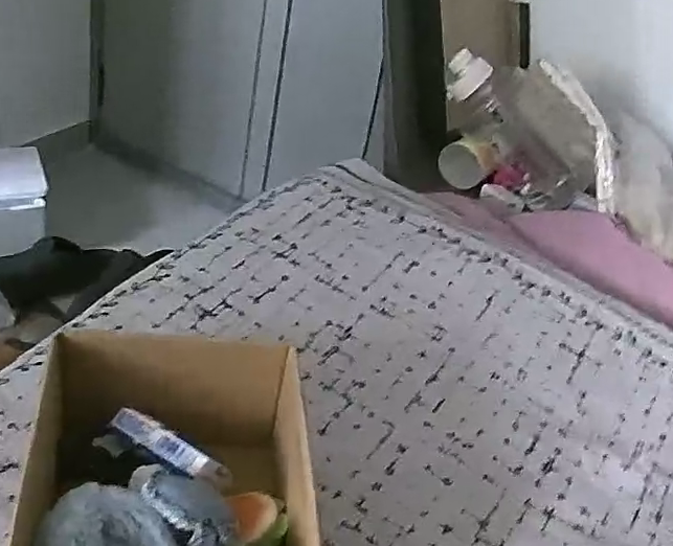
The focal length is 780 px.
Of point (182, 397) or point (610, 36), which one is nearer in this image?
point (182, 397)

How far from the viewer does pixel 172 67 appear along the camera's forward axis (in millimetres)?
1644

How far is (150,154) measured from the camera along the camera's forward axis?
1.782 m

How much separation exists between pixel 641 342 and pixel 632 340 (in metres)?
0.011

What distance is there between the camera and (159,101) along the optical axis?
1703mm

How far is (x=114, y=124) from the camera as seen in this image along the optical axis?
5.907 ft

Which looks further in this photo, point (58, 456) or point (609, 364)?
point (609, 364)

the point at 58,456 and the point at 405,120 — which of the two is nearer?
the point at 58,456

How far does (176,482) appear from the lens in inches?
16.22

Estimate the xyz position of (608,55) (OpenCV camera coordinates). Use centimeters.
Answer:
(44.4, -35.7, 116.6)

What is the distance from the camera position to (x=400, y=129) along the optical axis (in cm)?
96.5

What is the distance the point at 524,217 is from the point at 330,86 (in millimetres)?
662

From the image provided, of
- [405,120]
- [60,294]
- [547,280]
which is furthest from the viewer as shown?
[60,294]

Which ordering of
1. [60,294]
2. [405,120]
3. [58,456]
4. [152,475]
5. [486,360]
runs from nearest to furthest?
[152,475] → [58,456] → [486,360] → [405,120] → [60,294]

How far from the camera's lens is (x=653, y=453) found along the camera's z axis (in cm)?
61.3

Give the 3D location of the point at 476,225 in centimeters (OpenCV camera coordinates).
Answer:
(15.6, -5.6, 85.8)

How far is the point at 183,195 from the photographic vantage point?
171.4 centimetres

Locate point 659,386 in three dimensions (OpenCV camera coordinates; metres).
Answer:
(0.309, 0.091, 0.687)

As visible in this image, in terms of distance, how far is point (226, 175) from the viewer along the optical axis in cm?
169.2

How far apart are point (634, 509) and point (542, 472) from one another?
8.1 centimetres

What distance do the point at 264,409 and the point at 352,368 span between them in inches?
5.12

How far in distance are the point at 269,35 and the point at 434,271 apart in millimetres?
896

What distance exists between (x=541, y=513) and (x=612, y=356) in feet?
0.737
